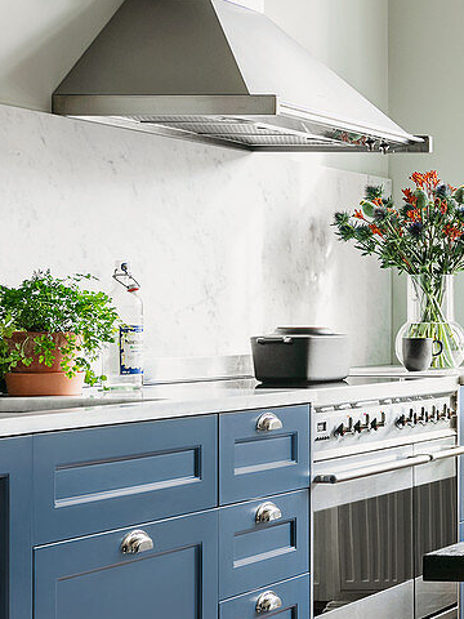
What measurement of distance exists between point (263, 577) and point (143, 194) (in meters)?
1.17

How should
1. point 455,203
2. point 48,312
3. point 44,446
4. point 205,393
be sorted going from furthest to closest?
point 455,203 → point 205,393 → point 48,312 → point 44,446

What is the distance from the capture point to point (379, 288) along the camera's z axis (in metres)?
6.02

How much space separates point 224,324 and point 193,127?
0.66 meters

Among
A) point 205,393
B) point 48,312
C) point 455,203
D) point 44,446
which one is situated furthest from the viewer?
point 455,203

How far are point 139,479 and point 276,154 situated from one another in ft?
6.95

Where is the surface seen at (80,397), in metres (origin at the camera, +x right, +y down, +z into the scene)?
(-0.32, 0.19, 3.45)

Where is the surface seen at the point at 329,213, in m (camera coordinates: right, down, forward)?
(0.34, -0.33, 5.54)

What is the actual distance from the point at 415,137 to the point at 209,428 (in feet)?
6.21

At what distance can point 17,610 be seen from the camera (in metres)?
2.82

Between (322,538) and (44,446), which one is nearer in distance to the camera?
(44,446)

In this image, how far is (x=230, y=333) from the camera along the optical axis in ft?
15.8

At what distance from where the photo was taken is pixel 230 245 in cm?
484

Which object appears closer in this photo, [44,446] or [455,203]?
[44,446]

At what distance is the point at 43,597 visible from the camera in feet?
9.51

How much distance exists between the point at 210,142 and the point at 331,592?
1.39 m

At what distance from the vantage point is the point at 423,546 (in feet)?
15.3

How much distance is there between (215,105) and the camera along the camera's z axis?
3.91m

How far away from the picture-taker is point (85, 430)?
3.01m

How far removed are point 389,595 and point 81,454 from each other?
5.49 ft

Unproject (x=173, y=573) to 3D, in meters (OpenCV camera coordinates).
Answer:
(-0.12, 0.55, 3.36)

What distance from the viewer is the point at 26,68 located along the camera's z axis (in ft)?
12.7

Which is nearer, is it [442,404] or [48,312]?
[48,312]
